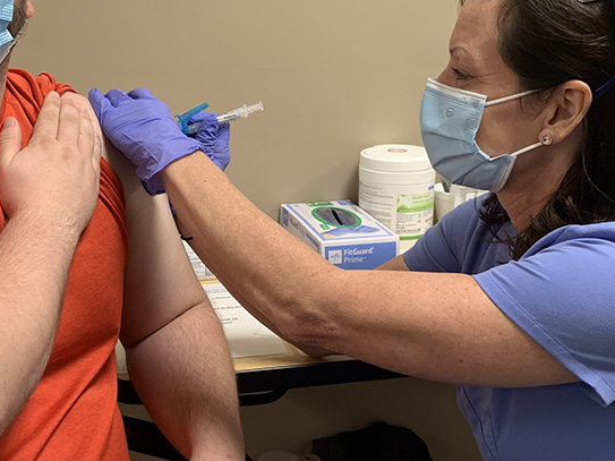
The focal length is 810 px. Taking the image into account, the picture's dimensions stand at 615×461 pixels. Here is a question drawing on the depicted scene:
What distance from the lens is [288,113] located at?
2056 millimetres

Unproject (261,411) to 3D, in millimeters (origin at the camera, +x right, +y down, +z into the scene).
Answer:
(-130, 499, 2252)

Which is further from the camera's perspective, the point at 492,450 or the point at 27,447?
the point at 492,450

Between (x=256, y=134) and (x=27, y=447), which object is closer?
(x=27, y=447)

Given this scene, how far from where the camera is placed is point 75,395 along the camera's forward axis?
108 cm

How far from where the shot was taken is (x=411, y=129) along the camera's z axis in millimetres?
2151

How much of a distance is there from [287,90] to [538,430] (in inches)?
44.0

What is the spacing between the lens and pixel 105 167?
1235 millimetres

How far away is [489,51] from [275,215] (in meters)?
0.98

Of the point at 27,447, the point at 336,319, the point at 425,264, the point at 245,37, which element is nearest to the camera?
the point at 27,447

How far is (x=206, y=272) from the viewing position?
182 cm

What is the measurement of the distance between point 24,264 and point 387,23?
1.40m

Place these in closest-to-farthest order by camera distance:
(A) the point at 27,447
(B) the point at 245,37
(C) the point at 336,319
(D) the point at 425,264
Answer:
1. (A) the point at 27,447
2. (C) the point at 336,319
3. (D) the point at 425,264
4. (B) the point at 245,37

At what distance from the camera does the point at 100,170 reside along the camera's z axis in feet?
3.87

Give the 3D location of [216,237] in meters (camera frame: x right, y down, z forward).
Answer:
(-0.13, 0.01, 1.16)

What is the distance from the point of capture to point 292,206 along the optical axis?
202 cm

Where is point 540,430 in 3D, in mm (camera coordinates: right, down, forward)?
(334, 288, 1204)

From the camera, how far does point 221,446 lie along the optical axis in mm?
1229

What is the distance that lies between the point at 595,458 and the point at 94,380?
2.31ft

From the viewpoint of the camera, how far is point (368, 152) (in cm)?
203

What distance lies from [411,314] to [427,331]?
3 cm

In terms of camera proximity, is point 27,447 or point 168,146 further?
point 168,146

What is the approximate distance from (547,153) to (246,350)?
620 mm
